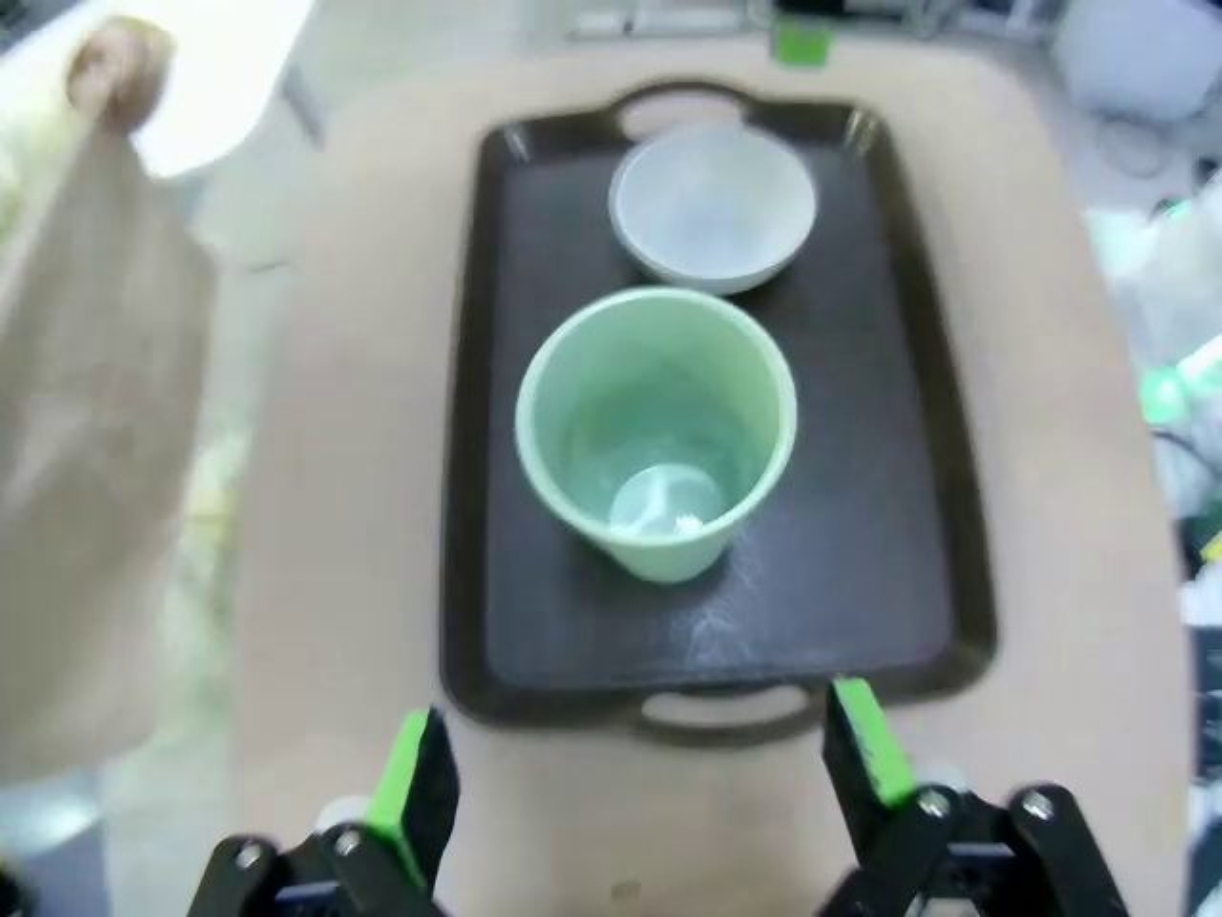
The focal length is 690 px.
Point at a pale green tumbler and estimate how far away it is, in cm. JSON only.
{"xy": [655, 425], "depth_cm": 32.4}
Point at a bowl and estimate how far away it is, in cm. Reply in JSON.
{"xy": [711, 205], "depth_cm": 42.2}
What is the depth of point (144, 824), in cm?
117.1
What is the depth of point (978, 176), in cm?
42.7
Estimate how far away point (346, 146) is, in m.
0.495
